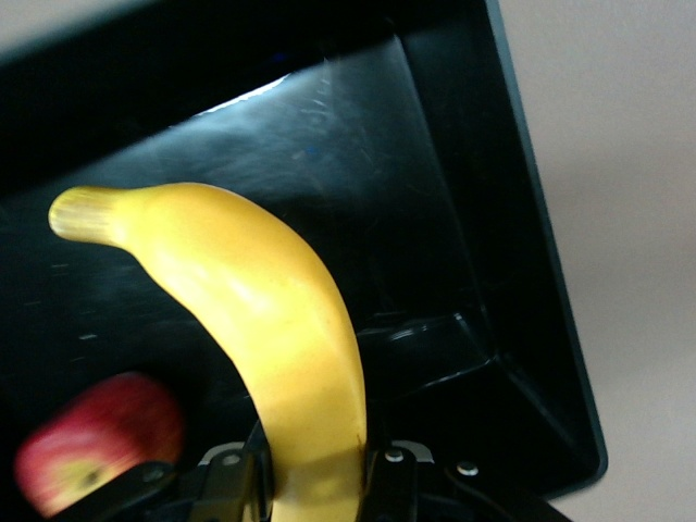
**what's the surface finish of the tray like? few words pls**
smooth and shiny with light scuffs

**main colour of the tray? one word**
black

**what depth is the banana at (x=261, y=315) at**
117 millimeters

**What distance separates the surface at (x=405, y=201) from the camera?**
249 millimeters

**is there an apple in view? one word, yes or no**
yes

**distance from the surface at (x=46, y=486) to the surface at (x=475, y=233)?**
260 millimeters

**What's the distance between the surface at (x=670, y=501) and the banana at (x=261, y=315)?**
392 millimeters

